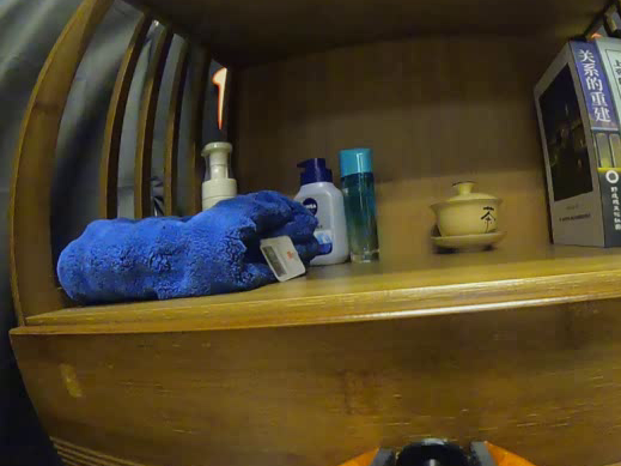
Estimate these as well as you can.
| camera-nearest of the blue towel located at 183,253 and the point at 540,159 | the blue towel located at 183,253 |
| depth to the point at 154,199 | 0.398 m |
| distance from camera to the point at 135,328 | 0.173 m |
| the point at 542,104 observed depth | 0.407 m |
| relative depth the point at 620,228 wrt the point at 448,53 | -0.235 m |
